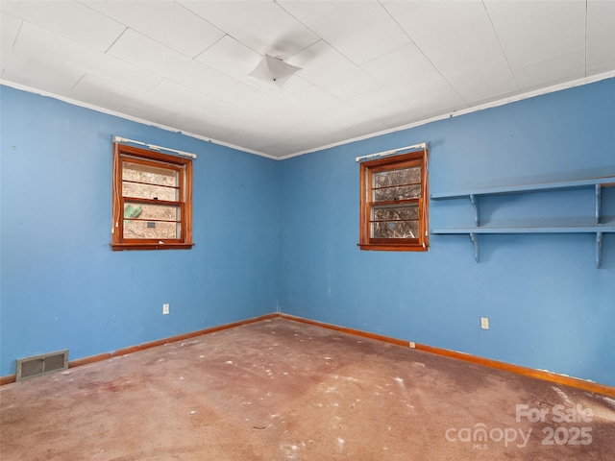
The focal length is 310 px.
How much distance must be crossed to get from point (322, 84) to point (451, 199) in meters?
1.80

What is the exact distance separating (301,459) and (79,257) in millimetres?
2785

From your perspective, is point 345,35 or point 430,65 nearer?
point 345,35

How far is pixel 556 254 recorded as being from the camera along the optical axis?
8.88ft

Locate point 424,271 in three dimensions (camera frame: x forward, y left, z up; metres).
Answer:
(3.49, -1.32, -0.46)

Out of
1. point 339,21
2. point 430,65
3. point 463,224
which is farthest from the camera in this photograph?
point 463,224

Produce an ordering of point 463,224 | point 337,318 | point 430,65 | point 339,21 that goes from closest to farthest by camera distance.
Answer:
1. point 339,21
2. point 430,65
3. point 463,224
4. point 337,318

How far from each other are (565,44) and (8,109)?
14.5ft

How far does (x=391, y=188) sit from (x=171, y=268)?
113 inches

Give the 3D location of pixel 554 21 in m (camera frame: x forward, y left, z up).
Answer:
(1.91, -1.53, 1.29)

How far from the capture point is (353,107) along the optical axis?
3.16 m

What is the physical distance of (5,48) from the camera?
2.19 metres

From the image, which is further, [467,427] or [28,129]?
[28,129]

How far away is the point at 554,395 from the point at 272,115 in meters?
3.57

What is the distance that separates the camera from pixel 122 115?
3373mm

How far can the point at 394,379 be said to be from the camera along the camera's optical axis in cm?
269

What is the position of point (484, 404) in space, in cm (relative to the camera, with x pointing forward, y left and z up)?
(227, -130, -128)

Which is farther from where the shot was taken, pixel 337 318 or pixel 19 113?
pixel 337 318

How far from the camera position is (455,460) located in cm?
170

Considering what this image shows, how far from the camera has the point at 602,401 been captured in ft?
7.62

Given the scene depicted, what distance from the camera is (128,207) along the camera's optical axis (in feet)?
11.5

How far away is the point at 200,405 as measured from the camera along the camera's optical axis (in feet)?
7.45

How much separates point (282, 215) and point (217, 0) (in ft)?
11.4
